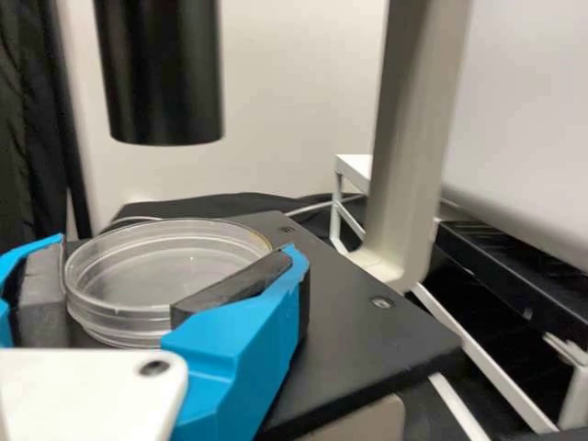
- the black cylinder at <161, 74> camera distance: 14 cm
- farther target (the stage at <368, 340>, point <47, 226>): Point <47, 226>
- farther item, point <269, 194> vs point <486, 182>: Point <269, 194>
